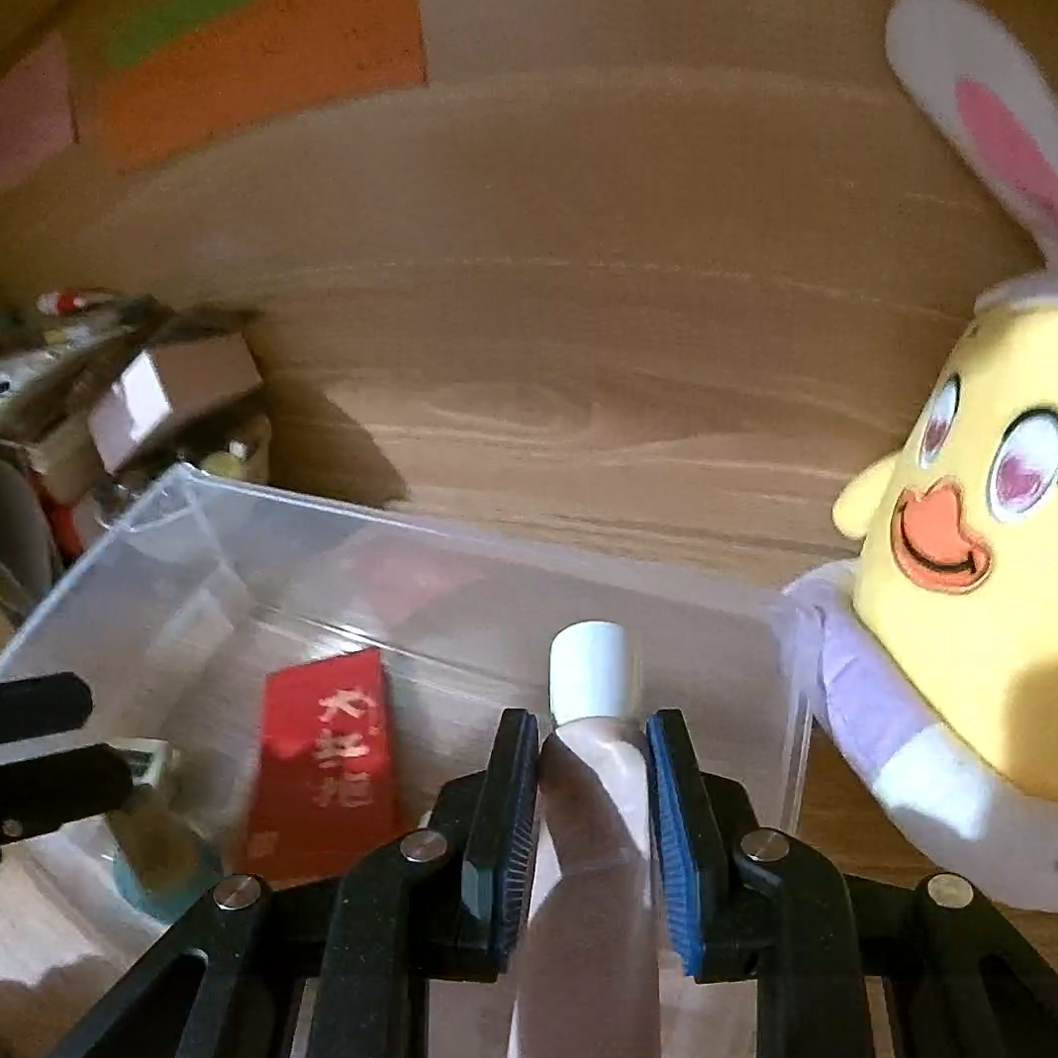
The width across the white cap at (x=593, y=657) works out to 1.8 cm.
The estimated depth of the white cap at (x=593, y=657) from the camera is 12.4 cm.
The camera is separated from the red packet at (x=324, y=782) by 19.0 cm.
